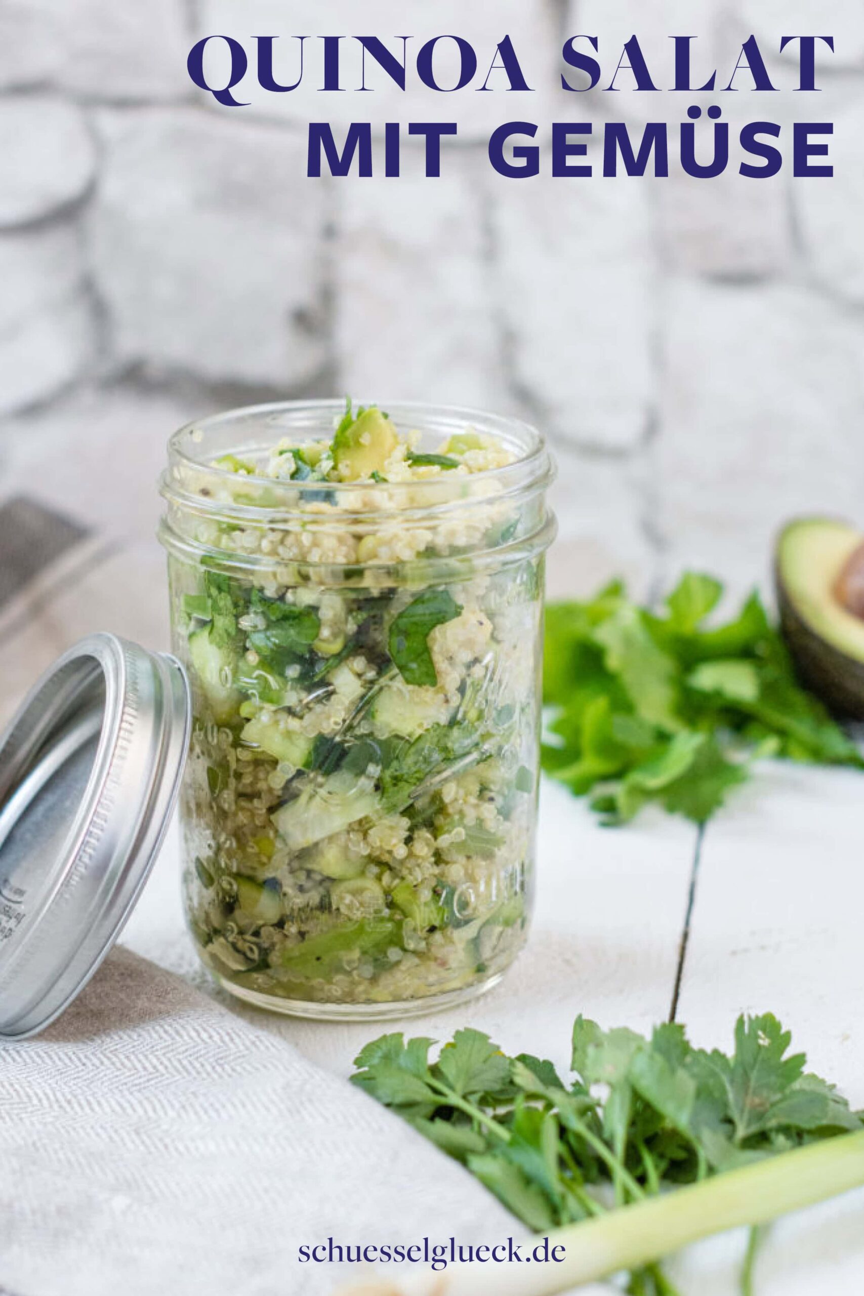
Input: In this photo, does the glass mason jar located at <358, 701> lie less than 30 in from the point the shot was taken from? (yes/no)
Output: yes
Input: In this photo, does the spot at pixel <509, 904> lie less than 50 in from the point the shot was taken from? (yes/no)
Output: yes
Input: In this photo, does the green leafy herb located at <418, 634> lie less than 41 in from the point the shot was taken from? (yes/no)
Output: yes
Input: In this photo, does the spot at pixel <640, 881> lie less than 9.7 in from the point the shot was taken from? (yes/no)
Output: no
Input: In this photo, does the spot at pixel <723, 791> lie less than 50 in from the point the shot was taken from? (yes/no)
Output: yes
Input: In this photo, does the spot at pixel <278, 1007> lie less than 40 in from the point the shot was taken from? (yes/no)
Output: yes
